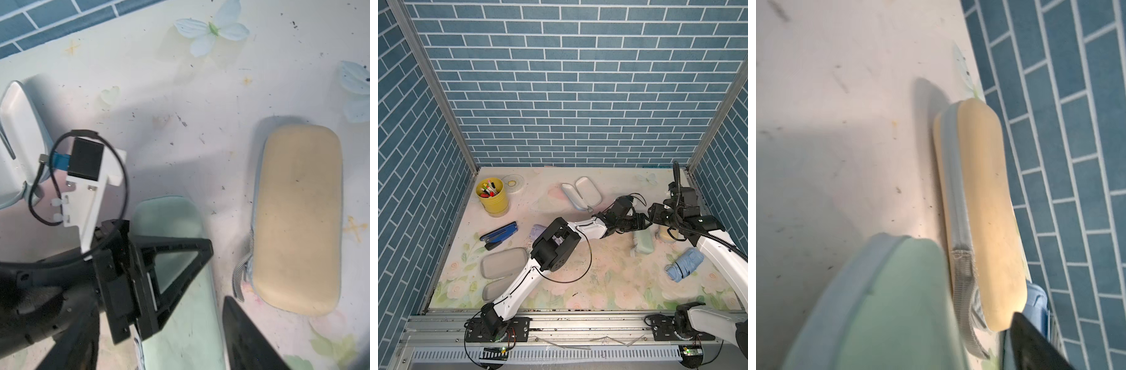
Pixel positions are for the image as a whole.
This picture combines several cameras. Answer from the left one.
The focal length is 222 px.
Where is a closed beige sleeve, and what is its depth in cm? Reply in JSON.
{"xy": [298, 214], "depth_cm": 21.5}
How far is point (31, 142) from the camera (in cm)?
38.6
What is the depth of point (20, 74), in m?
0.447
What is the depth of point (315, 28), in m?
0.314
